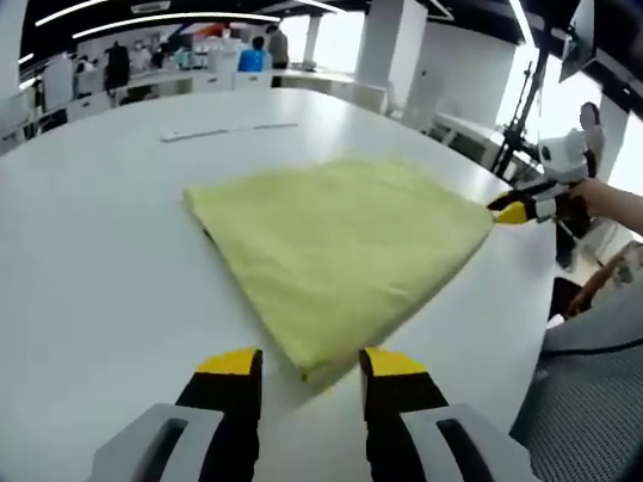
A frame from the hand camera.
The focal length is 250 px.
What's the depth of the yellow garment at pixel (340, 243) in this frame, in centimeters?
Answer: ~22.3 centimeters
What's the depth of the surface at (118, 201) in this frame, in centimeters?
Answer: ~22.0 centimeters
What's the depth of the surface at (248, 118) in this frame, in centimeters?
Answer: ~50.4 centimeters
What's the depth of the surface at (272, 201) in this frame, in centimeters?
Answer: ~25.6 centimeters
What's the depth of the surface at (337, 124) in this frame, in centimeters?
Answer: ~57.0 centimeters
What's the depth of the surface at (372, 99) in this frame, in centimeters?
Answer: ~303.1 centimeters
